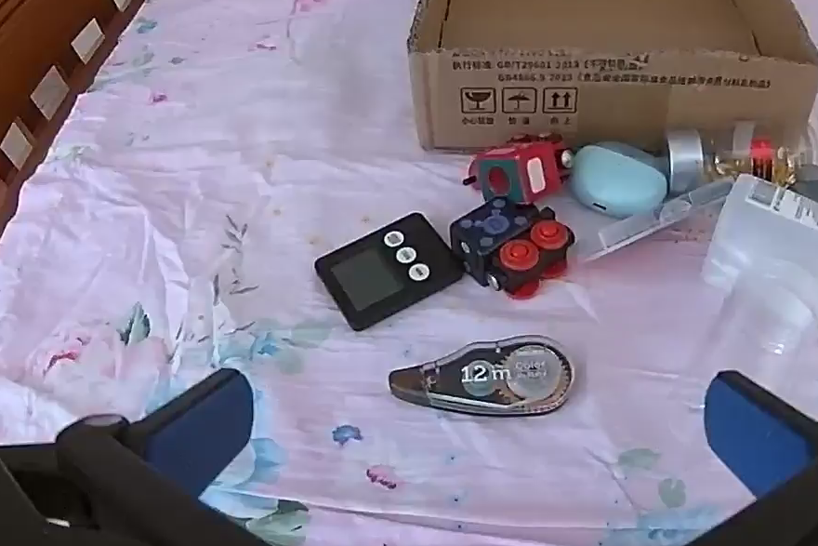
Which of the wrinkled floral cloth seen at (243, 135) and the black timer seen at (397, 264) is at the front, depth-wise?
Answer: black timer
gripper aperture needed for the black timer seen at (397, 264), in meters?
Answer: 0.067
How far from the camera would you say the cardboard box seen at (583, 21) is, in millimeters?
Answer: 523
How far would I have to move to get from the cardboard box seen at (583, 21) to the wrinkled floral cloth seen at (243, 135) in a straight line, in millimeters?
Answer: 271
